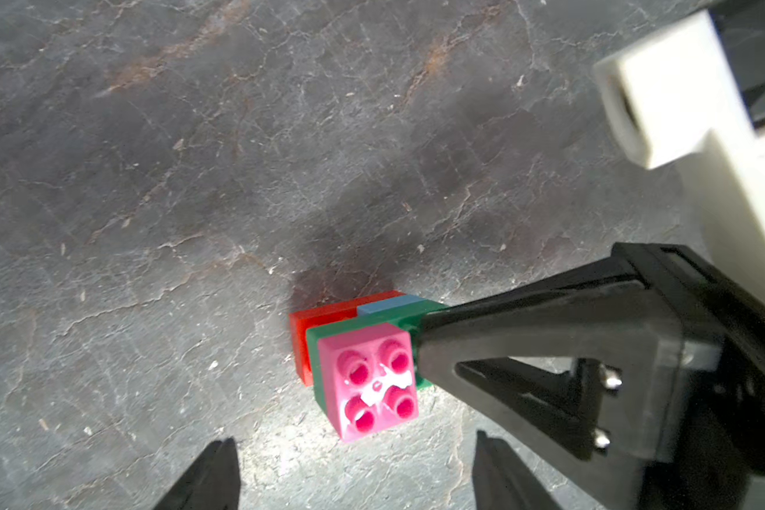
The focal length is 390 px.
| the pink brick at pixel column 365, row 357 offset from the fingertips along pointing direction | 5.3 centimetres. |
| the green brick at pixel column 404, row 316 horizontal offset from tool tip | Right: 2.5 centimetres. |
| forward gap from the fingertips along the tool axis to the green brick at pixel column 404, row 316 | 7.9 centimetres. |
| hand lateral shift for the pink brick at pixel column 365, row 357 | Right: 0.6 centimetres. |
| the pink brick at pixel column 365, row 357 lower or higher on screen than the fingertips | Higher. |
